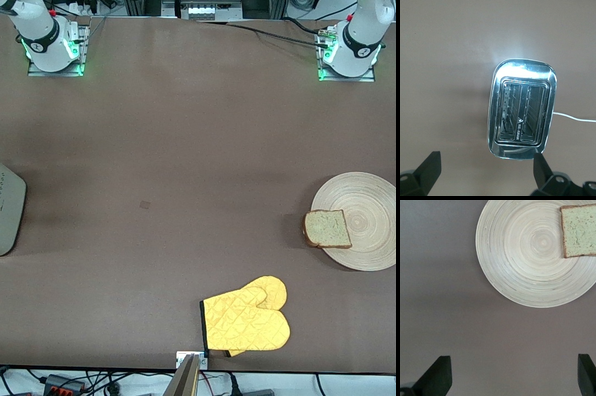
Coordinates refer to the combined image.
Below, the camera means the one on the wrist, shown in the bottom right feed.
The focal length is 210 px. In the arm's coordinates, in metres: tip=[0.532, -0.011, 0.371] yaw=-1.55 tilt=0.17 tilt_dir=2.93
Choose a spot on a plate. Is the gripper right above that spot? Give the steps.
Plate: pixel (533, 242)
Going straight down, the gripper lands at: (530, 266)
Error right in the picture ≈ 0.008 m
Error up in the picture ≈ 0.056 m
Picture right, in the arm's axes = (cos(yaw), sin(yaw)) = (cos(-1.55), sin(-1.55)) = (0.021, -1.000)
Picture up, in the arm's axes = (-sin(yaw), cos(yaw)) = (1.000, 0.021)
Move = error right × picture right + error up × picture up = 0.008 × (0.021, -1.000) + 0.056 × (1.000, 0.021) = (0.056, -0.007) m
Goal = tip + move = (0.532, -0.011) + (0.056, -0.007) = (0.588, -0.018) m
Length of the move = √(0.056² + (-0.007)²) = 0.056 m
Lined up (within 0.02 m)? 0.056 ≥ 0.02, so no
